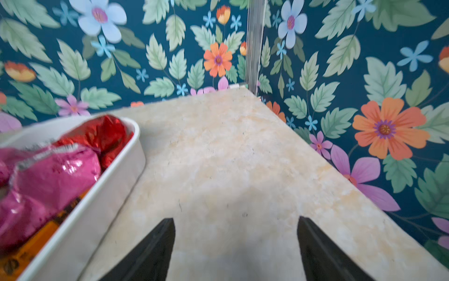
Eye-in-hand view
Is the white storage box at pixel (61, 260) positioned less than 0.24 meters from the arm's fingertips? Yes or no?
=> yes
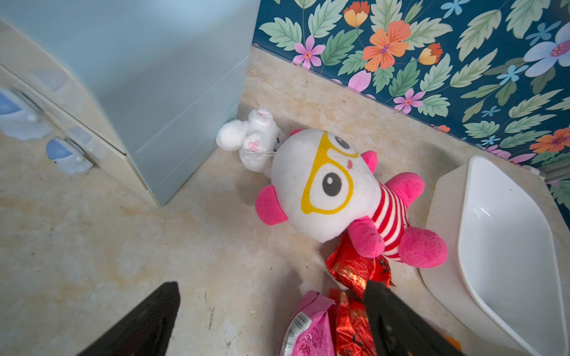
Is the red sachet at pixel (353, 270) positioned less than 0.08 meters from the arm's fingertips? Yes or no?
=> no
